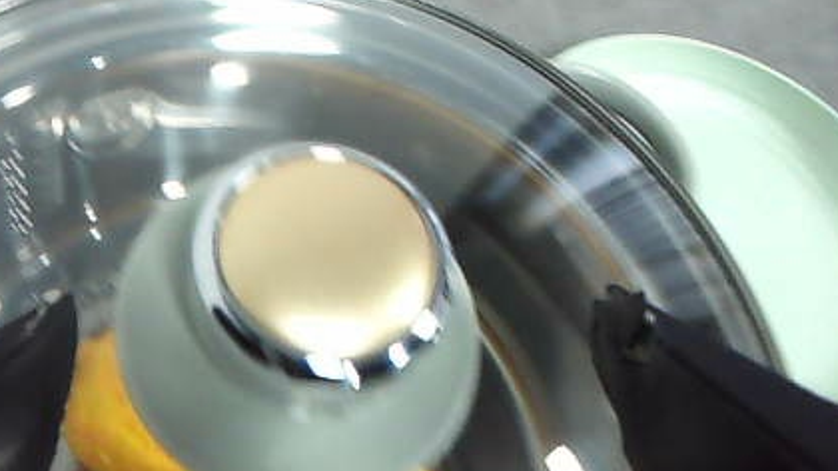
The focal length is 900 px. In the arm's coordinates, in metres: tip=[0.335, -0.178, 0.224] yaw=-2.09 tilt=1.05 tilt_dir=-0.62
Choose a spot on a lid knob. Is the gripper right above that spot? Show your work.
Lid knob: at (324, 296)
Where the gripper would land: (318, 371)
Gap right in the picture ≈ 0.000 m
Gap up in the picture ≈ 0.012 m
Picture right, in the arm's axes = (cos(yaw), sin(yaw)) = (cos(-2.09), sin(-2.09)) = (-0.496, -0.868)
Picture up, in the arm's axes = (-sin(yaw), cos(yaw)) = (0.868, -0.496)
Move = gap right × picture right + gap up × picture up = 0.000 × (-0.496, -0.868) + 0.012 × (0.868, -0.496) = (0.010, -0.006) m
New position = tip + move = (0.335, -0.178) + (0.010, -0.006) = (0.345, -0.184) m
Distance to move = √(0.010² + (-0.006)²) = 0.012 m
Lined up (within 0.02 m)? 0.012 < 0.02, so yes
